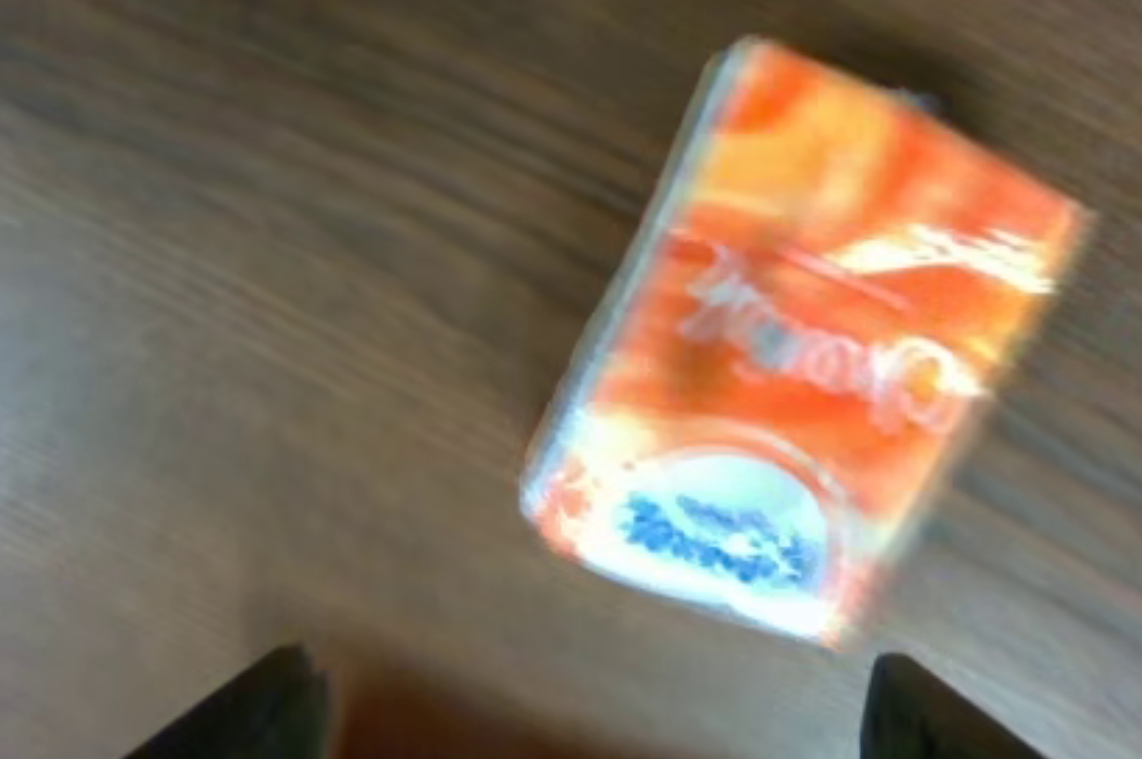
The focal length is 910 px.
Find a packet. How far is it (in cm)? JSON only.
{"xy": [853, 255], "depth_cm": 11.3}
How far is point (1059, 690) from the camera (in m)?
0.159
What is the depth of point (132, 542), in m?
0.163
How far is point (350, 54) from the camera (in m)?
0.146
